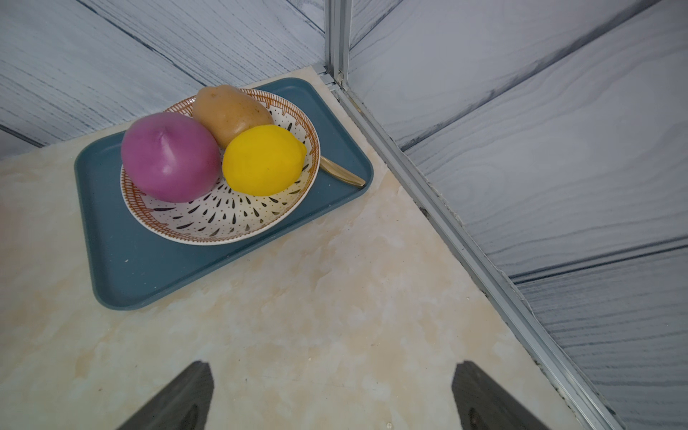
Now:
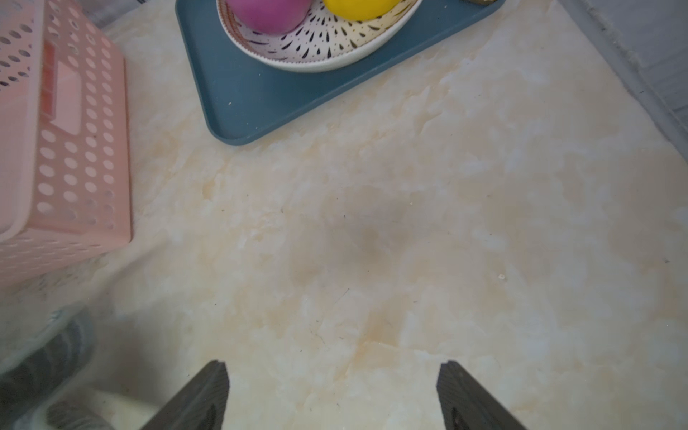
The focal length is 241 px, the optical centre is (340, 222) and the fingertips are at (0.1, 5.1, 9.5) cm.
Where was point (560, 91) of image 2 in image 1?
[413, 253]
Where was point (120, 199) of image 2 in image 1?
out of view
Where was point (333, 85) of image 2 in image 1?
[239, 246]
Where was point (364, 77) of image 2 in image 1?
[268, 240]
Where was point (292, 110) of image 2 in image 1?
[198, 269]
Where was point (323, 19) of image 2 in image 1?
[230, 188]
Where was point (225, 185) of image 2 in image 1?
[108, 355]
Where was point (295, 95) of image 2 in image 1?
[201, 253]
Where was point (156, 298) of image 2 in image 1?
out of view
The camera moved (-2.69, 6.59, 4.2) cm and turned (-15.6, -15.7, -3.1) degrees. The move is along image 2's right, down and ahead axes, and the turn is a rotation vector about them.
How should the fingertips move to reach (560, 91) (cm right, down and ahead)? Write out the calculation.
Match in image 1: (413, 253)
Lens distortion: small, but non-square pixels can throw off triangulation
Depth by eye ≈ 19.1 cm
Right of the camera ≈ 17.5 cm
Down from the camera ≈ -9.8 cm
From the fingertips = (right, down, depth) - fingertips = (17.5, -9.8, 19.1) - (0.1, 5.1, 9.5) = (17.4, -14.9, 9.6) cm
Between the fingers? no
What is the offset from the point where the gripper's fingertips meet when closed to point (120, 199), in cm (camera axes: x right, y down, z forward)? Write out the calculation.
Match in image 1: out of view, so can't triangulate
Depth by eye ≈ 23.7 cm
Right of the camera ≈ -21.7 cm
Down from the camera ≈ -2.1 cm
From the fingertips = (right, down, depth) - fingertips = (-21.7, -2.1, 23.7) - (0.1, 5.1, 9.5) = (-21.8, -7.2, 14.2) cm
Between the fingers? no
